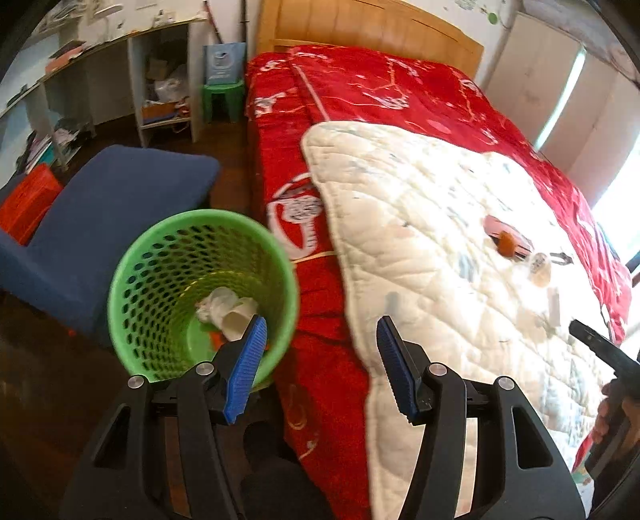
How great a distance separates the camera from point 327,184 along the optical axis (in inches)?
13.75

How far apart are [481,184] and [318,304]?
0.439m

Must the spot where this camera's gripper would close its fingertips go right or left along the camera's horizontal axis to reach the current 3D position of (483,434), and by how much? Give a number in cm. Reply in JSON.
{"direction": "right", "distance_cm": 5.3}

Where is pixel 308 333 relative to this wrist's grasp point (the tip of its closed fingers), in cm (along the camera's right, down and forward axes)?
(-1.5, 5.1, 14.4)

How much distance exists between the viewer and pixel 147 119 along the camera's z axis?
3.284 ft

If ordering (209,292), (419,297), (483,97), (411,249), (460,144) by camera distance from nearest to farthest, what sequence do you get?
(419,297) → (411,249) → (209,292) → (460,144) → (483,97)

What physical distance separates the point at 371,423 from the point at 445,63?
2.181m

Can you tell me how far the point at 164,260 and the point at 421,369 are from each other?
1.323 feet

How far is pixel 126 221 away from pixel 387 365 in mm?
447

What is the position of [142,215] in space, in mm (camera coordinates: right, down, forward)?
(-312, -75, 342)

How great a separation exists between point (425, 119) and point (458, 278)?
0.635 meters

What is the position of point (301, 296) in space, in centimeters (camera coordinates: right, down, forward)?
(-2.5, 4.7, 30.2)

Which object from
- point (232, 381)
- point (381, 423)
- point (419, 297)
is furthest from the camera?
point (419, 297)

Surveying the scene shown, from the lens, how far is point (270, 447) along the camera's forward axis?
468 millimetres

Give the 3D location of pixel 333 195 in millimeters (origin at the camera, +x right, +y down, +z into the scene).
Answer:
(15, -81, 314)

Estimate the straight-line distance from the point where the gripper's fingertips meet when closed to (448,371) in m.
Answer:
0.075

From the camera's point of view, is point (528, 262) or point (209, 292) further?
point (209, 292)

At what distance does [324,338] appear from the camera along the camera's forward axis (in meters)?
0.265

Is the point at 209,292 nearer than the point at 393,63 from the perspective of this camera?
Yes

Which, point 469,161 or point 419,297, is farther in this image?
point 469,161

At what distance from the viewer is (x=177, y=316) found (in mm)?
428

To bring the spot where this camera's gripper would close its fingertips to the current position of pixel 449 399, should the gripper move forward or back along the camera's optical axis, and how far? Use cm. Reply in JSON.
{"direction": "back", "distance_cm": 7.2}

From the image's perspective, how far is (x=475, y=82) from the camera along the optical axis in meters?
1.529

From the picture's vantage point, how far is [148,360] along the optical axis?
254 millimetres

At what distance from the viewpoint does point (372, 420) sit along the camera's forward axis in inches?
7.50

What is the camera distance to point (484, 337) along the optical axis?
0.210 metres

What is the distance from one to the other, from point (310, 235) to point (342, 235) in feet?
0.248
